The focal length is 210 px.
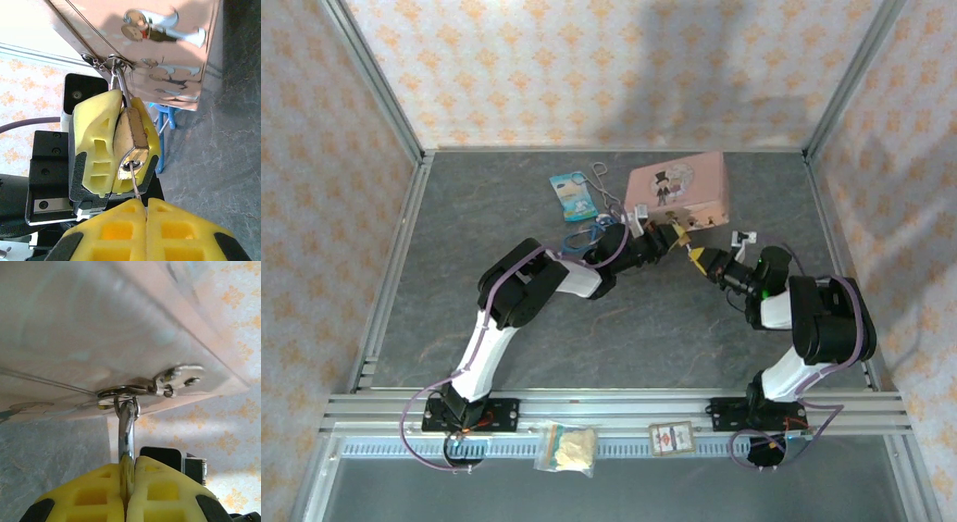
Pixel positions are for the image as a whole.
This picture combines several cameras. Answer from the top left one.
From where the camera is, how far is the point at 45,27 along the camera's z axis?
28.01 inches

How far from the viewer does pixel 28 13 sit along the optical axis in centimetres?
66.1

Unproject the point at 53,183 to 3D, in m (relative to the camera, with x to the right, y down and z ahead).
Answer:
(-0.056, 0.039, 0.161)

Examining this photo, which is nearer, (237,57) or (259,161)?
(259,161)

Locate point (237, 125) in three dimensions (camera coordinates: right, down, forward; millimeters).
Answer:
(101, -5, 191)

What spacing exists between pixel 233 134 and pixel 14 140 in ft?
2.691

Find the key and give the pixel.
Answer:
(135, 186)

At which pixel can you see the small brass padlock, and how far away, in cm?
(133,136), 10.1 cm

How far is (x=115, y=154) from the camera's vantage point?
0.384 feet

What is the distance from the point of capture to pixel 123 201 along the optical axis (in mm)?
158

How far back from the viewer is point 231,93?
0.207 meters

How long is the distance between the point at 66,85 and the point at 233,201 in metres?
0.184

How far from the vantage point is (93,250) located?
5.9cm

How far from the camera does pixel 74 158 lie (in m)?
0.122

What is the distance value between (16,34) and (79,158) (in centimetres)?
82.6

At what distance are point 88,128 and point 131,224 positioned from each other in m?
0.059

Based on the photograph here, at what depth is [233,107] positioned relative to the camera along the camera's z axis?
200 mm

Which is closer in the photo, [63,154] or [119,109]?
[119,109]
